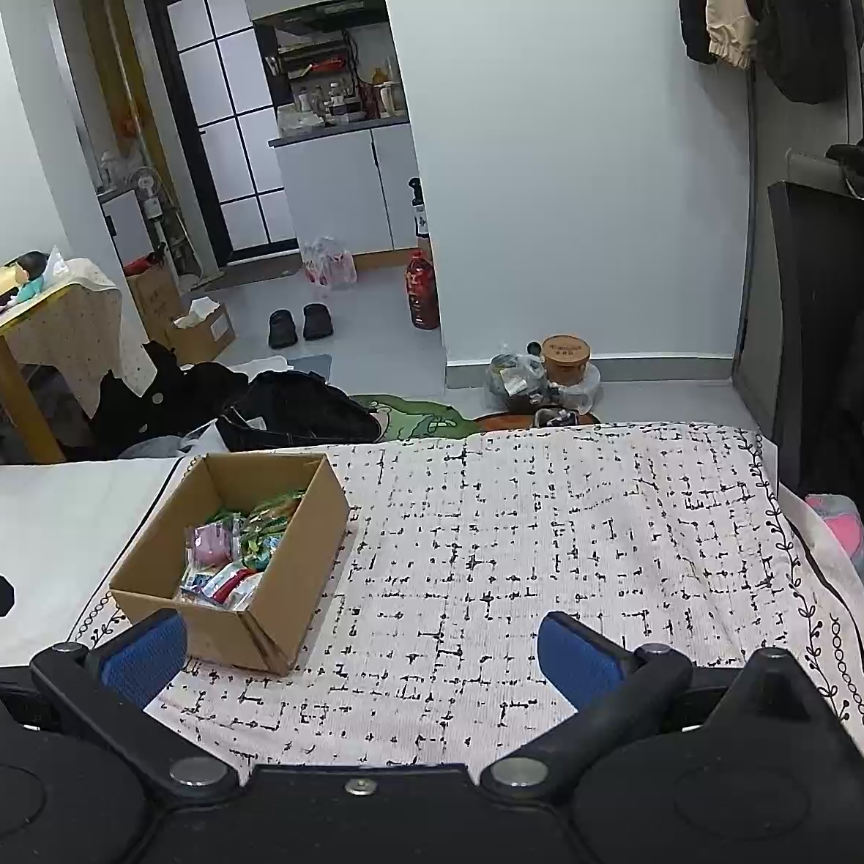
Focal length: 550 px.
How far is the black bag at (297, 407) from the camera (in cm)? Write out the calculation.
Physical size ≈ 35.9 cm
Edge pixels: (222, 413), (358, 404)
Apparent size = sqrt((358 - 222)^2 + (413 - 404)^2) = 136 px
Distance from the camera = focal length * physical size / apparent size = 550 * 35.9 / 136 = 145.2 cm
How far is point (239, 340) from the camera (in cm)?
225.7
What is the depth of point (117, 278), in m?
1.76
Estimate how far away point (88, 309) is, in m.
1.17
